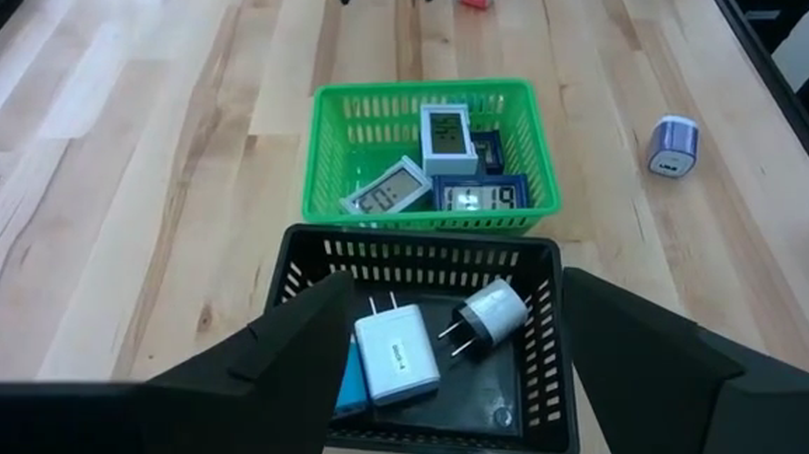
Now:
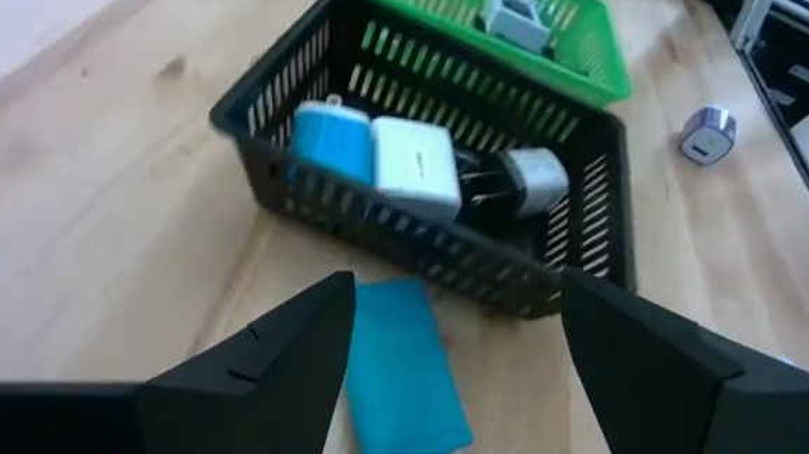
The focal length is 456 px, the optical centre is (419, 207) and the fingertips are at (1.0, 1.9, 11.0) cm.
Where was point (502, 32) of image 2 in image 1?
[437, 173]
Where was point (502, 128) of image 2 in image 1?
[462, 270]
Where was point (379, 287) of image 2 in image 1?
out of view
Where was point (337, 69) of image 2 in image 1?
[317, 275]
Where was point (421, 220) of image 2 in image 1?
[406, 431]
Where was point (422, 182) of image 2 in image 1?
[404, 375]
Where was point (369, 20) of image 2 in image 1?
[323, 240]
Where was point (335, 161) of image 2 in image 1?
[341, 400]
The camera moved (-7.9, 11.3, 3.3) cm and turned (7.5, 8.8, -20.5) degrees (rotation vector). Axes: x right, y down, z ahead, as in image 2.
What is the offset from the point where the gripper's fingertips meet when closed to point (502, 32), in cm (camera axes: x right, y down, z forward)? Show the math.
In image 1: (437, 173)
Lens distortion: small
With the camera's turn undone = (437, 173) rotated by (-7.5, -8.8, 20.5) degrees = (368, 228)
Parallax in y = 228 - 32 = 196 px
Pixels from centre = 228 - 207 = 21 px
Depth = (focal length · move down - pixels from centre · move ahead) / parallax = (456 · 11.3 - 21 · 3.3) / 196 = (5152.8 - 69.3) / 196 = 5083.5 / 196 = 25.9 cm
Right of the camera = (x - centre x) · depth / focal length = (502 - 419) · 25.9 / 456 = 4.7 cm
Down from the camera = (y - centre y) · depth / focal length = (32 - 207) · 25.9 / 456 = -9.9 cm
From the fingertips = (right, down, depth) - fingertips = (4.7, -9.9, 25.9) - (1.0, 1.9, 11.0) = (3.7, -11.8, 14.9) cm
Between the fingers? no
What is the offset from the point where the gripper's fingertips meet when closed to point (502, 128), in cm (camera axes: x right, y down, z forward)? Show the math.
In image 1: (462, 270)
Lens distortion: small
With the camera's turn undone = (462, 270) rotated by (-7.5, -8.8, 20.5) degrees = (357, 330)
Parallax in y = 330 - 128 = 202 px
Pixels from centre = 330 - 207 = 123 px
Depth = (focal length · move down - pixels from centre · move ahead) / parallax = (456 · 11.3 - 123 · 3.3) / 202 = (5152.8 - 405.9) / 202 = 4746.9 / 202 = 23.5 cm
Right of the camera = (x - centre x) · depth / focal length = (502 - 419) · 23.5 / 456 = 4.3 cm
Down from the camera = (y - centre y) · depth / focal length = (128 - 207) · 23.5 / 456 = -4.1 cm
From the fingertips = (right, down, depth) - fingertips = (4.3, -4.1, 23.5) - (1.0, 1.9, 11.0) = (3.3, -6.0, 12.5) cm
Between the fingers? no
